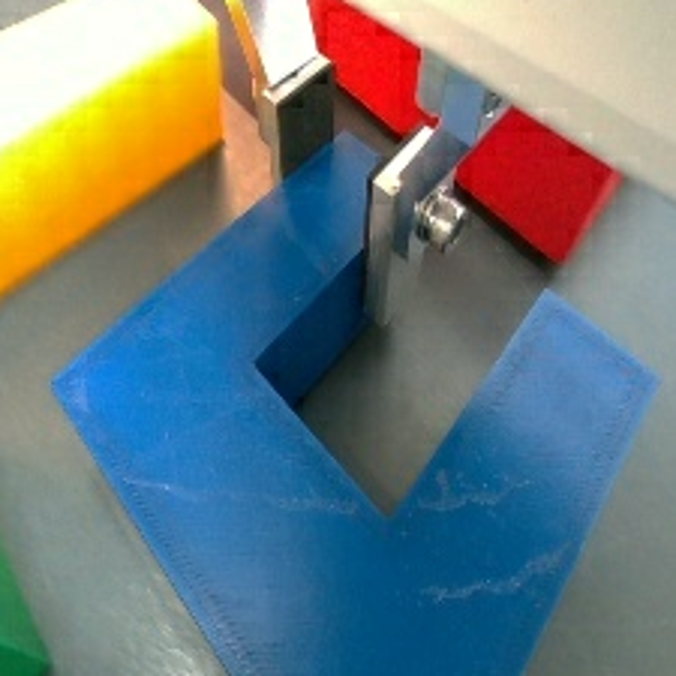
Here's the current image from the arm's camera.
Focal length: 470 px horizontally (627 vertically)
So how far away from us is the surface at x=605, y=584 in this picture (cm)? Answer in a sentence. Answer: It's 12.7 centimetres away.
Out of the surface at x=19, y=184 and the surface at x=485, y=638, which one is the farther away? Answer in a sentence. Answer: The farther one is the surface at x=19, y=184.
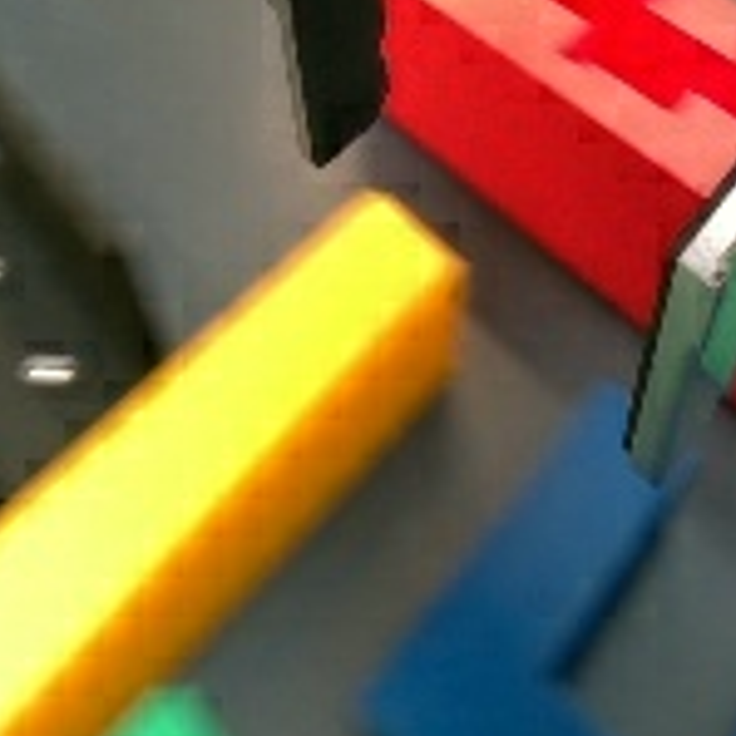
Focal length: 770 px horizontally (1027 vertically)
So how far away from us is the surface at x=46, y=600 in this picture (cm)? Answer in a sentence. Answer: It's 19.3 centimetres away.
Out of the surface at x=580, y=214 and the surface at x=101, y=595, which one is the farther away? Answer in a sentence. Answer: The farther one is the surface at x=580, y=214.
